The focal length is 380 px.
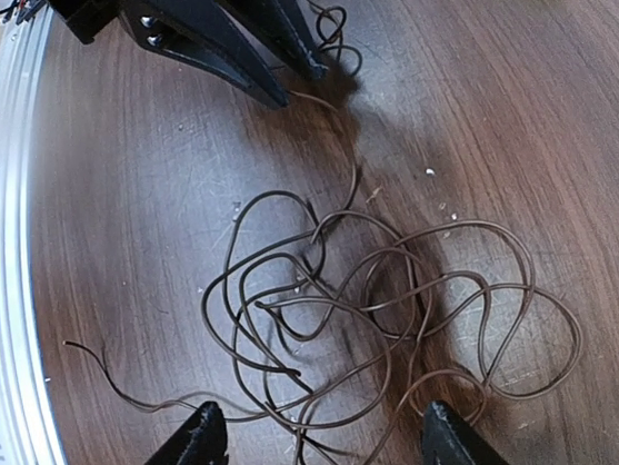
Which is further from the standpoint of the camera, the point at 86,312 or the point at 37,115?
the point at 37,115

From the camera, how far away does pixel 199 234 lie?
0.18m

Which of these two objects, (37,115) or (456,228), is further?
(37,115)

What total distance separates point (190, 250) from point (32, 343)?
0.16m

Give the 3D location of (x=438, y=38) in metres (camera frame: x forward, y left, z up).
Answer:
(0.161, -0.063, 0.095)

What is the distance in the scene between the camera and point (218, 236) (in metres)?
0.18

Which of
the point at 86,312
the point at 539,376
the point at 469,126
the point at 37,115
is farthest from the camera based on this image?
the point at 37,115

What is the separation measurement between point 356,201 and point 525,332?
89 mm

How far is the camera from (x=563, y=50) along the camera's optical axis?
13.9 cm

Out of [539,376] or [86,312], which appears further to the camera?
[86,312]

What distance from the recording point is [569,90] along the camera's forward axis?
5.36 inches

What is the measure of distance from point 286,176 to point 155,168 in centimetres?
8.3

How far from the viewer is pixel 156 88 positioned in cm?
21.5

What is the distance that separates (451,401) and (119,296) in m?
0.18

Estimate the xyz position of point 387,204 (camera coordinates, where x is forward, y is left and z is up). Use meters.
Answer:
(0.156, -0.033, 0.012)

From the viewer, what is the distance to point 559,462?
111 millimetres

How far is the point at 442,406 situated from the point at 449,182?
9.4 centimetres

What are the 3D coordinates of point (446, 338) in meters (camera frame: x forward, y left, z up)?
(0.138, -0.054, -0.042)

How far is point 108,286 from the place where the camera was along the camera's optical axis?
0.649ft

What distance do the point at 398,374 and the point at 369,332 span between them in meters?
0.02

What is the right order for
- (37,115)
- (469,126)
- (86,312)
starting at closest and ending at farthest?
1. (469,126)
2. (86,312)
3. (37,115)

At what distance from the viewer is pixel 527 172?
5.44 inches

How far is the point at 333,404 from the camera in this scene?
0.482 ft
